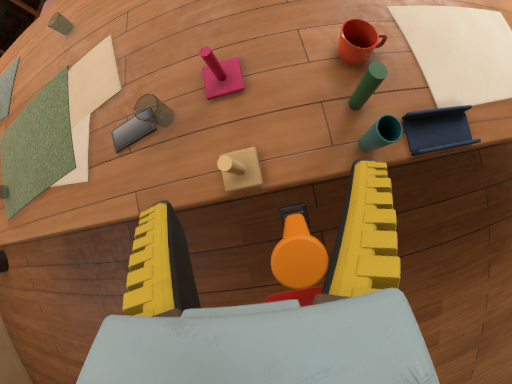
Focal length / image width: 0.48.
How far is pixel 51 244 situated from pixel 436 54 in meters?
2.733

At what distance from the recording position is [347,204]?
3.76 inches

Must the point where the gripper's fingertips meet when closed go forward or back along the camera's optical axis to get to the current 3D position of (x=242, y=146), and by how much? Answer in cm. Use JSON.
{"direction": "forward", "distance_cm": 42.7}

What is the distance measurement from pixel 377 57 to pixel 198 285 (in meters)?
1.445

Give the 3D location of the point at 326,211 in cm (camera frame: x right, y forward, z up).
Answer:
(38.3, 129.5, -10.6)

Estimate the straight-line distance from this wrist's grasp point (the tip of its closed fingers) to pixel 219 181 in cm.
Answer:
44.6

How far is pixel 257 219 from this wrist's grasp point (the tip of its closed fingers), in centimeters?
122.0

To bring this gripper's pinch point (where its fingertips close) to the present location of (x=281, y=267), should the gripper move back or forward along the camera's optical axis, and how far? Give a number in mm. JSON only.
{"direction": "forward", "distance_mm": 86}

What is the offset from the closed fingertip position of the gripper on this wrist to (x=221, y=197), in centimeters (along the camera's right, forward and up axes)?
(-8.5, 43.7, -0.7)

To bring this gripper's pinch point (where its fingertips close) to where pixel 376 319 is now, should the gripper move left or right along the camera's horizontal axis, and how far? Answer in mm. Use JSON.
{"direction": "right", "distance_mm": 20}

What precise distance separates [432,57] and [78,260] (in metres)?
2.387

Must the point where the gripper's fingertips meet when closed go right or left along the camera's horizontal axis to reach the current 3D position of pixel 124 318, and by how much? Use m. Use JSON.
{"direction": "left", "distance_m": 0.038}

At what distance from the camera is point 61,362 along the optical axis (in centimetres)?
169.5

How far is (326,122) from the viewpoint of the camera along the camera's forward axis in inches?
21.19

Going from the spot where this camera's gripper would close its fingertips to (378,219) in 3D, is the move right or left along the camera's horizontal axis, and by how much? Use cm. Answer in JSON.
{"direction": "right", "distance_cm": 4.0}

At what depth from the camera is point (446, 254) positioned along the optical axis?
1177 millimetres

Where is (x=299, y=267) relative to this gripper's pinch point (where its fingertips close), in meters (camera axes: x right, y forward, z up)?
(0.038, 0.084, -0.066)

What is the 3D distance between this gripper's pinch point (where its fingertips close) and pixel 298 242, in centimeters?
10.0

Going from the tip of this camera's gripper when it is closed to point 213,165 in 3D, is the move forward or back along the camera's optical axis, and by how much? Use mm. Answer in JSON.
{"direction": "forward", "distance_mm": 438}

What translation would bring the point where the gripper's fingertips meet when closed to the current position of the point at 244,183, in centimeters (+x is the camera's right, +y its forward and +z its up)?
(-2.9, 41.5, 2.5)
